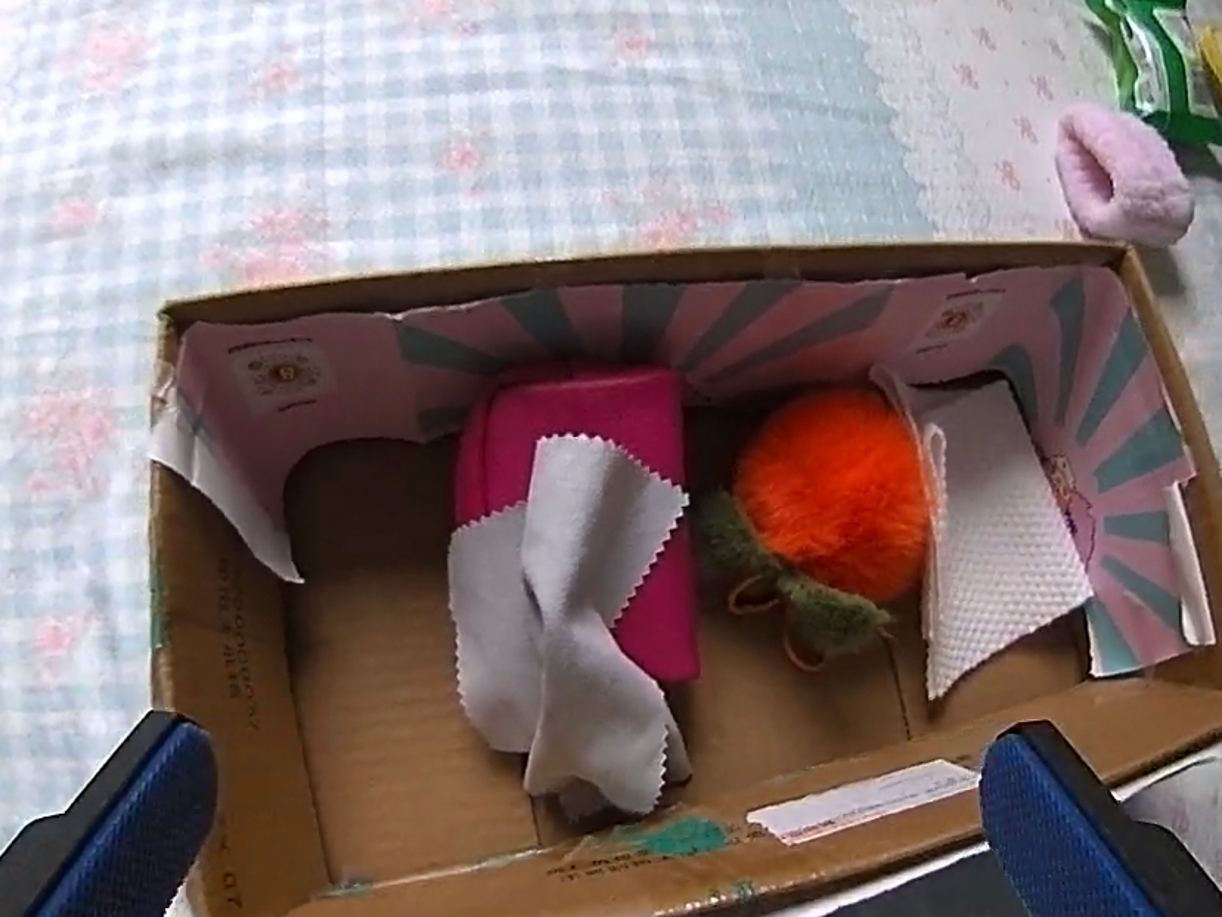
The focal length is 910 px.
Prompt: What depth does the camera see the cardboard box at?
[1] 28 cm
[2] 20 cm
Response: 1

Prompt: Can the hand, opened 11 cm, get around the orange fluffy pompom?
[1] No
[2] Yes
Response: 2

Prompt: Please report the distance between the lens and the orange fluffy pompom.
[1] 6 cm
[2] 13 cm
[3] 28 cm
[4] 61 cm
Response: 3

